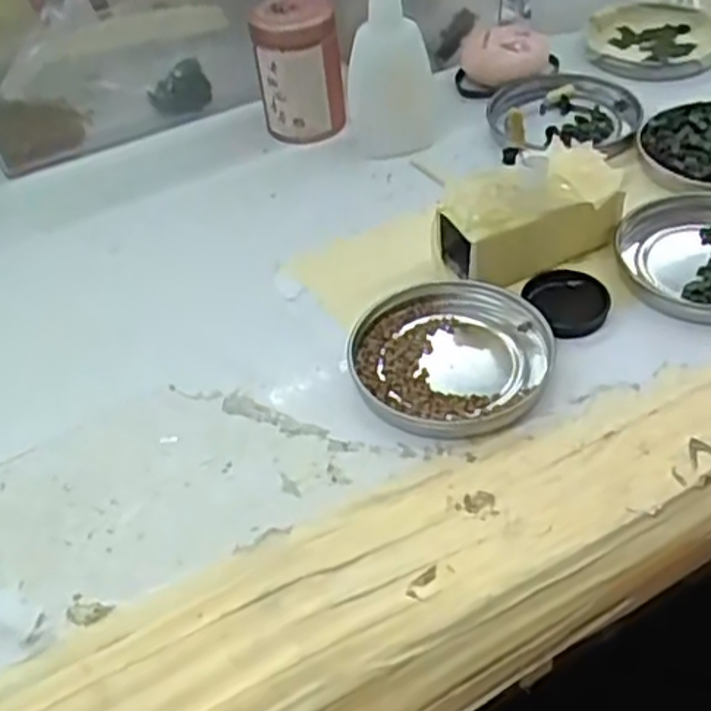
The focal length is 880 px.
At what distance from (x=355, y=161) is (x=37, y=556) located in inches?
10.39

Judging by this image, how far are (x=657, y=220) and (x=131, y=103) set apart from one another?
0.305 meters

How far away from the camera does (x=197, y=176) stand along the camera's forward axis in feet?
1.525

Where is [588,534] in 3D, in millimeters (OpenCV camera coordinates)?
(78, 60, 291)

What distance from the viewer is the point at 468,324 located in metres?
0.370

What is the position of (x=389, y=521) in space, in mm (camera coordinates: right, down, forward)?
(12, 57, 299)

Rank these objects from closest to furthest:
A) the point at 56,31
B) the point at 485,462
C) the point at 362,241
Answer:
the point at 485,462
the point at 362,241
the point at 56,31

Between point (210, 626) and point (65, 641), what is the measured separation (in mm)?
49

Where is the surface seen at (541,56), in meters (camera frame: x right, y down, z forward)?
(0.108, -0.174, 0.513)

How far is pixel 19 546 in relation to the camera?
12.16 inches

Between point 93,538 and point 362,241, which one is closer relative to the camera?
point 93,538

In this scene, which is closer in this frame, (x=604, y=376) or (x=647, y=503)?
(x=647, y=503)

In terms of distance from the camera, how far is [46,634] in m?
0.283

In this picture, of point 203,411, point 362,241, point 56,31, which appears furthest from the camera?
point 56,31

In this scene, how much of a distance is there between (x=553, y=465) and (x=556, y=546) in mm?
35

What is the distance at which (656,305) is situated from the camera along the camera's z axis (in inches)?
14.32

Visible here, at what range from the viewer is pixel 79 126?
512 mm

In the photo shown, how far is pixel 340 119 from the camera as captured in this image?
0.486m

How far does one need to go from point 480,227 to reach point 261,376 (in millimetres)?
109

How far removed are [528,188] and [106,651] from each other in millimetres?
240

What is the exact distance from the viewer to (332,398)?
343 mm

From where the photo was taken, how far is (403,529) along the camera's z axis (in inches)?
11.68

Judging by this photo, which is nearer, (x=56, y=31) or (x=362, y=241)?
(x=362, y=241)
